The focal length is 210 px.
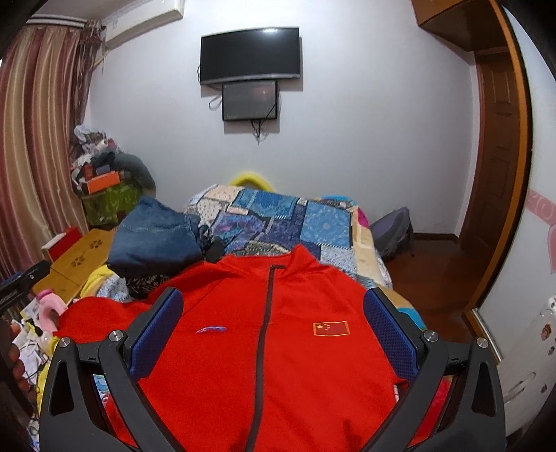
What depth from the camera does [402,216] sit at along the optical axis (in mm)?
1346

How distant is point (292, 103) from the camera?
132.7cm

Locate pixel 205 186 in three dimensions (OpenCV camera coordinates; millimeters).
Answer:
(-537, -353, 1661)

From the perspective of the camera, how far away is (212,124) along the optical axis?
142.9 cm

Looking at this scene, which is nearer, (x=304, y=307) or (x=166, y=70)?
(x=304, y=307)

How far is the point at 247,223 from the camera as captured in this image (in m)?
0.766

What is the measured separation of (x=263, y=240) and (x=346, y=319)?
0.346 meters

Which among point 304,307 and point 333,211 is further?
point 333,211

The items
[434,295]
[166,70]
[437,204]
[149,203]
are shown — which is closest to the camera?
[149,203]

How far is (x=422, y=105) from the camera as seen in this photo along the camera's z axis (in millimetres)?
1184

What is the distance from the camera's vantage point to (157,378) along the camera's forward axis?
23.8 cm

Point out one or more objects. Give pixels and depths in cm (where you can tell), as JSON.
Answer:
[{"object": "red zip jacket", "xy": [278, 347], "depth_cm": 28.4}, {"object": "wooden lap table", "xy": [79, 260]}, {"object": "wooden door", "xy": [493, 156]}, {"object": "patchwork quilt", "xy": [278, 222], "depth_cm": 80.5}]

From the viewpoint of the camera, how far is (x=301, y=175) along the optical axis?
61.82 inches

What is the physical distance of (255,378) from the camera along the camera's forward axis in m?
0.239

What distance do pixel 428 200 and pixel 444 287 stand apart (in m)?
0.814

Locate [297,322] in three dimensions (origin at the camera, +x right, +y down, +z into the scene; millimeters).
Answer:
(45, 157, 341)

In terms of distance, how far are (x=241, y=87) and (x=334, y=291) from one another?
4.675 feet

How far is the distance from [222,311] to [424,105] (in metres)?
1.946
